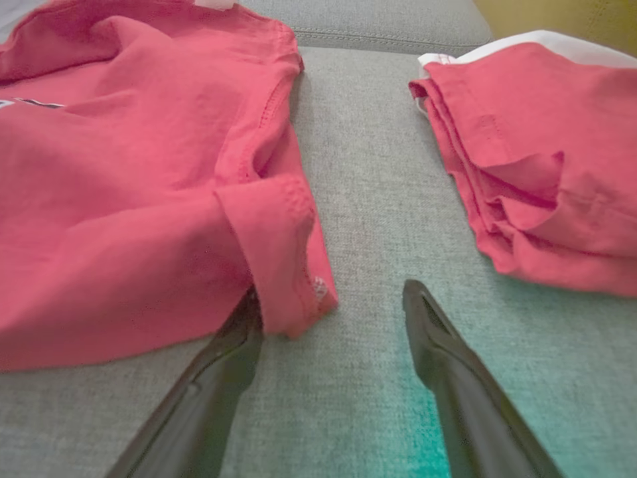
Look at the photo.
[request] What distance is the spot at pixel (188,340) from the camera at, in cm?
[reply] about 10.0 centimeters
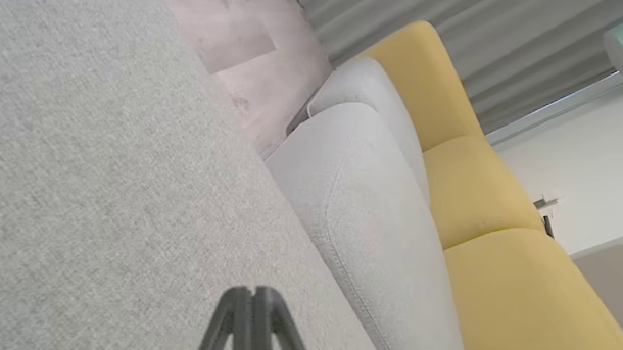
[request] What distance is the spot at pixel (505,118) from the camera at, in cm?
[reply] about 367.8 centimeters
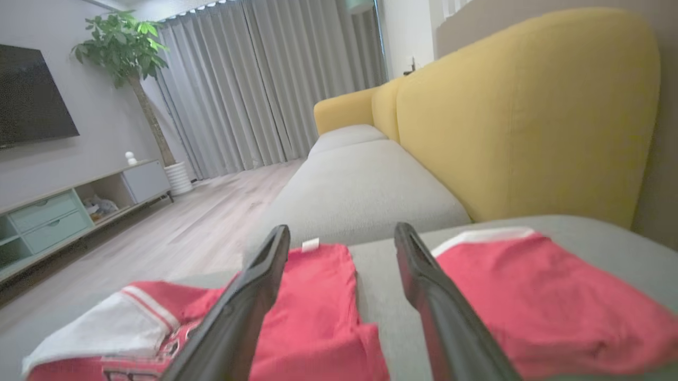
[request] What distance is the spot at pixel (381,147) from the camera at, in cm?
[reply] about 126.7 centimeters
